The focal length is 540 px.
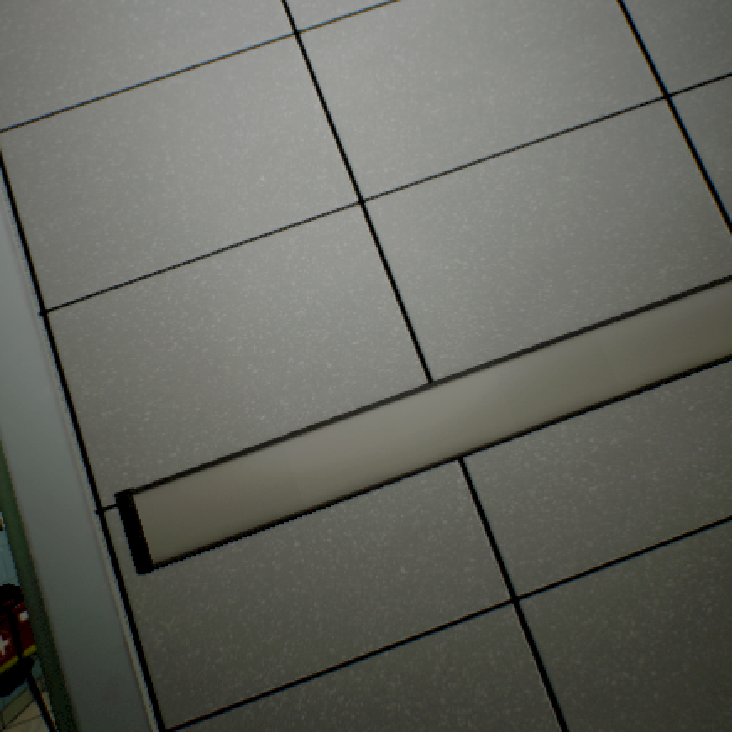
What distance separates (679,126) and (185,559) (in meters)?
1.58

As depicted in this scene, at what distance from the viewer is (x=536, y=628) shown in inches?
48.9

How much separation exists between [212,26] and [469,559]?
4.78ft

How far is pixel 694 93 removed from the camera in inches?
56.0

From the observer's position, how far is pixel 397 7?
1.38 meters

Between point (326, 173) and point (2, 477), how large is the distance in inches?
41.3

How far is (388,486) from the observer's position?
1.25 metres

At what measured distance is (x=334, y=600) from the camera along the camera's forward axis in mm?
1207

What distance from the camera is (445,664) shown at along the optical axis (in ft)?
3.98

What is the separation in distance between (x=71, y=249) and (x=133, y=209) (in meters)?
0.18

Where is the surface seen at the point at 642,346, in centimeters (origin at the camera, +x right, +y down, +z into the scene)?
(61, -5, 129)

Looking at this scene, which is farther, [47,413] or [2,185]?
[2,185]

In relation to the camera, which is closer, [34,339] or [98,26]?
[34,339]

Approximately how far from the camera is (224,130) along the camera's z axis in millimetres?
1304

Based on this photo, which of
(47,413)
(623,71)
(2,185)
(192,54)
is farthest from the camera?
(623,71)

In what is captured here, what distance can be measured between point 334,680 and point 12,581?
3.87 m

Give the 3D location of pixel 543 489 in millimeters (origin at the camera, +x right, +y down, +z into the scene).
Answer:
(392, 277, 1276)

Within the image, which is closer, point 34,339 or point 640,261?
point 34,339

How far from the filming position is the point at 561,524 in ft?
4.17

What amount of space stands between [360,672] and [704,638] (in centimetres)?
75

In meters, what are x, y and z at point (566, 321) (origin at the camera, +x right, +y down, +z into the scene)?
(0.47, -0.11, 1.33)

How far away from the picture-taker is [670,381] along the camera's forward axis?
129cm

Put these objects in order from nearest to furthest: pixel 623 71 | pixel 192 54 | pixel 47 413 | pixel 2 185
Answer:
pixel 47 413 → pixel 2 185 → pixel 192 54 → pixel 623 71
